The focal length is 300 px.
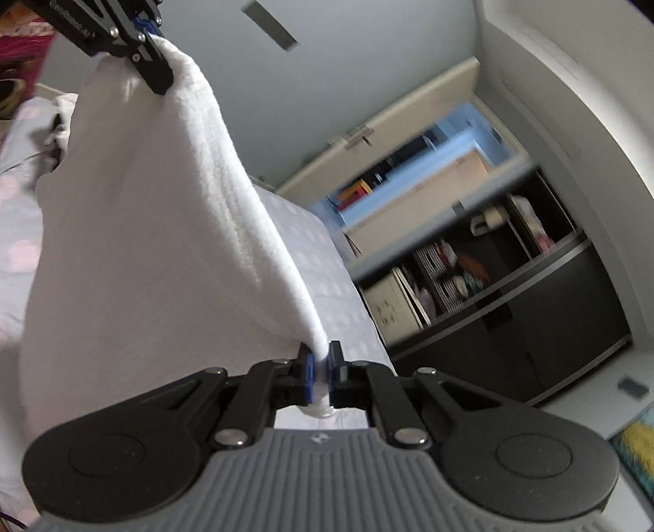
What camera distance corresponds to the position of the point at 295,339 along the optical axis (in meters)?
0.129

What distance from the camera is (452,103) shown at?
7.272ft

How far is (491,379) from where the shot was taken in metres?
2.088

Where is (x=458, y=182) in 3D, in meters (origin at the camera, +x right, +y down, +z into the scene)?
(1.673, -1.143, 3.391)

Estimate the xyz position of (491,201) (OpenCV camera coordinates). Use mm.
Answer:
(1459, -640, 2322)

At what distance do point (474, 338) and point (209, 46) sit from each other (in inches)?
105.73

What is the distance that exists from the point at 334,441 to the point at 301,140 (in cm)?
238.4

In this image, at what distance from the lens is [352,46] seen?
1.551m

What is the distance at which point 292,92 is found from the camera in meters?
1.743

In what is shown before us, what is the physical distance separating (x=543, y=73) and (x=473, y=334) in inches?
82.31

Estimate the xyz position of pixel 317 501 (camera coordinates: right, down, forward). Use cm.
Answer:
(-0.1, 3.7, 4.1)

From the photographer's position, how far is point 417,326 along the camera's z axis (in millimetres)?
2496

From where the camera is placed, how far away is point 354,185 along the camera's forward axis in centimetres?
399.4

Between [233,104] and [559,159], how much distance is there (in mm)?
2550

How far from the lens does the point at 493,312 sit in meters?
2.152

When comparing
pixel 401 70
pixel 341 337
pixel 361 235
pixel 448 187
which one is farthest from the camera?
pixel 361 235

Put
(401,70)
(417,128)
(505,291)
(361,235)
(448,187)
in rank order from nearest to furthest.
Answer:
1. (401,70)
2. (505,291)
3. (417,128)
4. (448,187)
5. (361,235)

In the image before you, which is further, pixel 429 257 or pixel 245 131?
pixel 429 257

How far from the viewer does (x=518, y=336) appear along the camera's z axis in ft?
6.662

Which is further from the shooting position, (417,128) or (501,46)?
(417,128)

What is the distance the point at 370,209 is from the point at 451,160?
1.223 metres

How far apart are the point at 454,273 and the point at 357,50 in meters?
1.943
